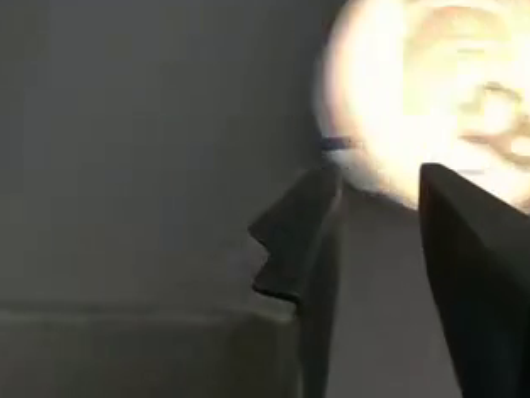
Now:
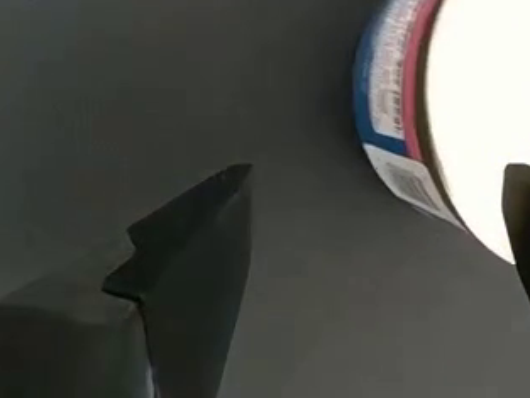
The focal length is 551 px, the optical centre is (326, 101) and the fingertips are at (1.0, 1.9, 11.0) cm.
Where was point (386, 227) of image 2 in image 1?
[364, 221]
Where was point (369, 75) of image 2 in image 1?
[321, 93]
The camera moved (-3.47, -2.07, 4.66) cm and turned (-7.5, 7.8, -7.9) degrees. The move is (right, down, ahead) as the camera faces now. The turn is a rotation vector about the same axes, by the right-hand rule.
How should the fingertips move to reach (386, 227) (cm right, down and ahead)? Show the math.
In image 1: (364, 221)
Lens distortion: small
Without the rotation = (364, 221) rotated by (7.5, -7.8, 7.9) degrees = (277, 146)
Parallax in x = 277 - 386 = -109 px
Pixels from centre = 277 - 326 = -49 px
Depth = (focal length · move right - pixels from centre · move ahead) / parallax = (551 · (-3.47) - (-49) · 4.66) / (-109) = (-1911.97 - (-228.34)) / (-109) = -1683.63 / (-109) = 15.4 cm
Right of the camera = (x - centre x) · depth / focal length = (386 - 326) · 15.4 / 551 = 1.7 cm
Down from the camera = (y - centre y) · depth / focal length = (227 - 101) · 15.4 / 551 = 3.5 cm
From the fingertips = (right, down, depth) - fingertips = (1.7, 3.5, 15.4) - (1.0, 1.9, 11.0) = (0.7, 1.6, 4.4) cm
Is that point where the fingertips would close? no
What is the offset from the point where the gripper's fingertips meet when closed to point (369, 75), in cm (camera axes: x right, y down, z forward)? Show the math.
In image 1: (321, 93)
Lens distortion: small
Without the rotation = (321, 93) rotated by (7.5, -7.8, 7.9) degrees = (251, 14)
Parallax in x = 251 - 369 = -118 px
Pixels from centre = 251 - 326 = -75 px
Depth = (focal length · move right - pixels from centre · move ahead) / parallax = (551 · (-3.47) - (-75) · 4.66) / (-118) = (-1911.97 - (-349.5)) / (-118) = -1562.47 / (-118) = 13.2 cm
Right of the camera = (x - centre x) · depth / focal length = (369 - 326) · 13.2 / 551 = 1.0 cm
Down from the camera = (y - centre y) · depth / focal length = (75 - 101) · 13.2 / 551 = -0.6 cm
From the fingertips = (right, down, depth) - fingertips = (1.0, -0.6, 13.2) - (1.0, 1.9, 11.0) = (0.0, -2.5, 2.2) cm
Is that point where the fingertips would close? no
